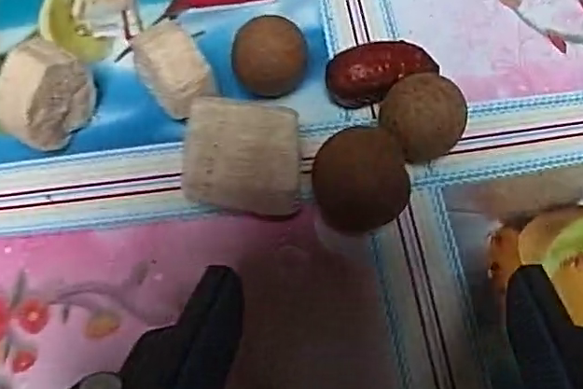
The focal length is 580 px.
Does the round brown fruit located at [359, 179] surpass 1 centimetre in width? yes
